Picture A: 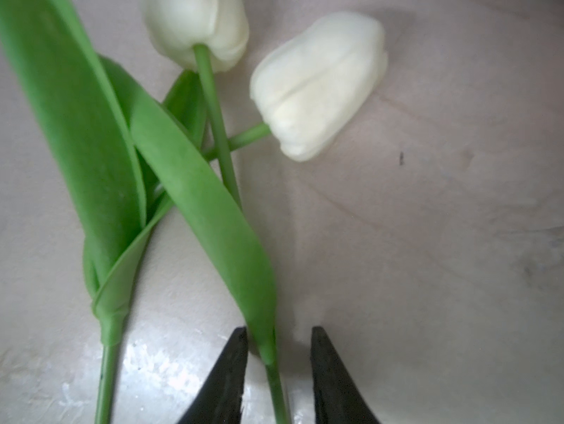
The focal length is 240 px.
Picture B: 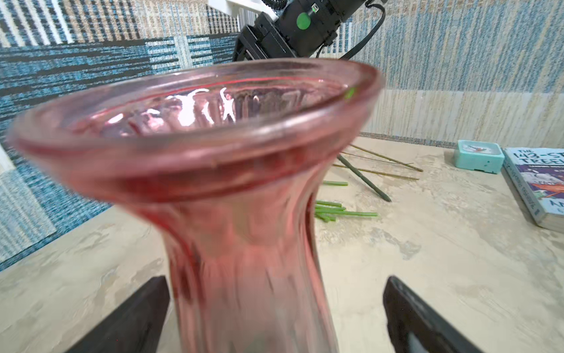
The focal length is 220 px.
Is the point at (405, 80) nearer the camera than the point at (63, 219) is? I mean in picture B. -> No.
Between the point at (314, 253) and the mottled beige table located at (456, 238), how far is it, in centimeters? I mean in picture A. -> The distance is about 5.6 cm.
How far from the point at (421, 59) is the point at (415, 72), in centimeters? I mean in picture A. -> About 0.5 cm apart.
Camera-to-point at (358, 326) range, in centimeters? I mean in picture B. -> The camera is 21.7 cm from the point at (358, 326).
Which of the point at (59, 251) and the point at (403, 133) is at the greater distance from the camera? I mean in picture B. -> The point at (403, 133) is the more distant one.
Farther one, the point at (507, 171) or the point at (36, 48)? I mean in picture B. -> The point at (507, 171) is further.
